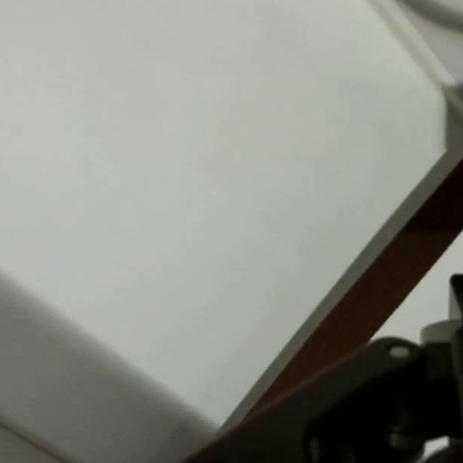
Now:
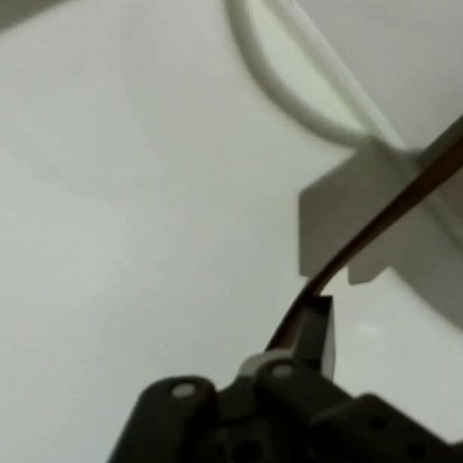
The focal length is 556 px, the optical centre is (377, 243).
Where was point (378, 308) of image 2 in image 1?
[387, 175]
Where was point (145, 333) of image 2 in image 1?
[183, 187]
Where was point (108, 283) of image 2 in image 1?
[151, 140]
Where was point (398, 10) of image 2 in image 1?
out of view
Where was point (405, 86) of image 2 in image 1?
out of view
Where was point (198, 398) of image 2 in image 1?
on the gripper
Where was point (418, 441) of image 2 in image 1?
on the gripper
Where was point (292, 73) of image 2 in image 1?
out of view
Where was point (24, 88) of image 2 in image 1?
out of view
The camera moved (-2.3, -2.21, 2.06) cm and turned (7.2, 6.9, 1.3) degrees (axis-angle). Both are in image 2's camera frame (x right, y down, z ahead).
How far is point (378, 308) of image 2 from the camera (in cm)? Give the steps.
Same point in image 1: (387, 175)
Lens distortion: small
With the camera's turn undone = (387, 175) rotated by (-7.2, -6.9, -1.3) degrees = (319, 246)
Disparity in y = 246 - 308 = -62 px
Pixels from centre = 246 - 243 = 3 px
Depth = (focal length * move down - pixels from centre * move ahead) / disparity = (556 * (-2.21) - 3 * 2.06) / (-62) = (-1228.76 - 6.18) / (-62) = -1234.94 / (-62) = 19.9 cm
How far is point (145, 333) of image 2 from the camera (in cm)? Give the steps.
Same point in image 1: (183, 187)
Lens distortion: small
With the camera's turn undone = (183, 187) rotated by (-7.2, -6.9, -1.3) degrees = (105, 261)
Disparity in y = 261 - 333 = -72 px
Pixels from centre = 261 - 243 = 18 px
Depth = (focal length * move down - pixels from centre * move ahead) / disparity = (556 * (-2.21) - 18 * 2.06) / (-72) = (-1228.76 - 37.08) / (-72) = -1265.84 / (-72) = 17.6 cm
